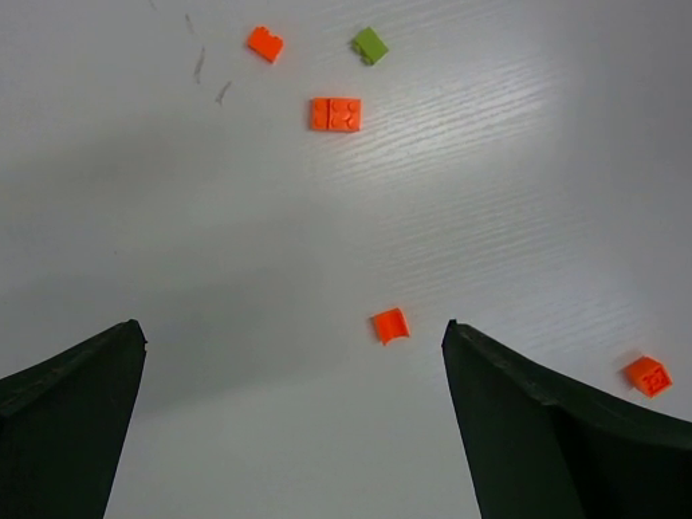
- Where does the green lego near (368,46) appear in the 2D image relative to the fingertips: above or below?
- above
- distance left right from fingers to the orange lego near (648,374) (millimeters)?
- 204mm to the right
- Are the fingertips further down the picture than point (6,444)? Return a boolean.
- false
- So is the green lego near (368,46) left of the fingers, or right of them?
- right
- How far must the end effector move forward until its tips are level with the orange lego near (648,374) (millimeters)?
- ~66mm
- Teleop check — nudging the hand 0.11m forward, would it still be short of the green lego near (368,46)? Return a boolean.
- true
